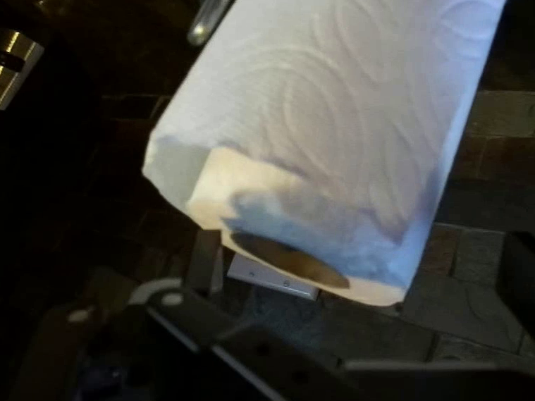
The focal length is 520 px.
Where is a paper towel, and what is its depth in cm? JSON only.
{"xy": [305, 136], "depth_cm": 12.0}
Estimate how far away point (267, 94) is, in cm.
12.5
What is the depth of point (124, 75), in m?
0.87
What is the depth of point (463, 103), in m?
0.14
